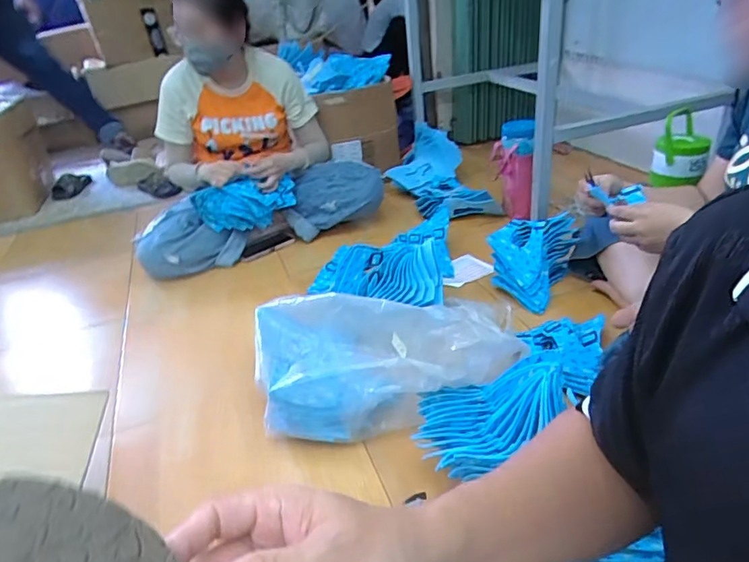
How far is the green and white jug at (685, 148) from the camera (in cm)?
124.3
